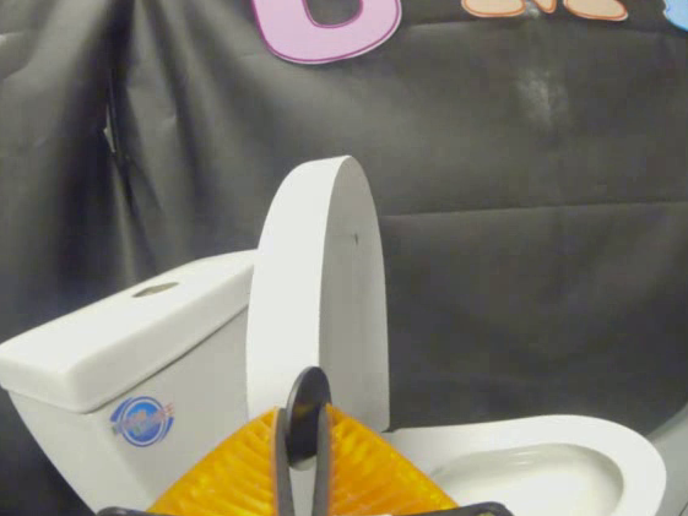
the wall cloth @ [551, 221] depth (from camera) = 640 mm
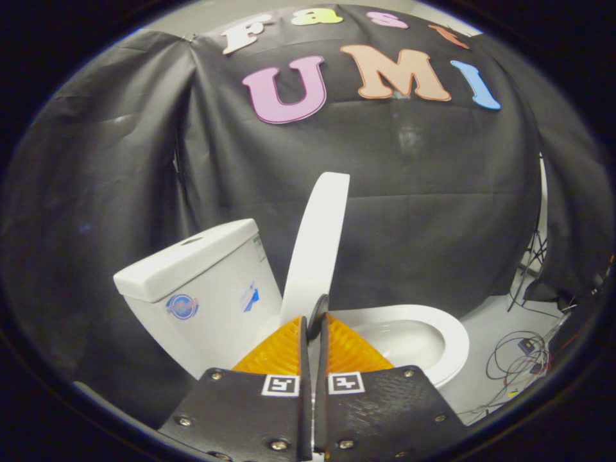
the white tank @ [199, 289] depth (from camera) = 266 mm
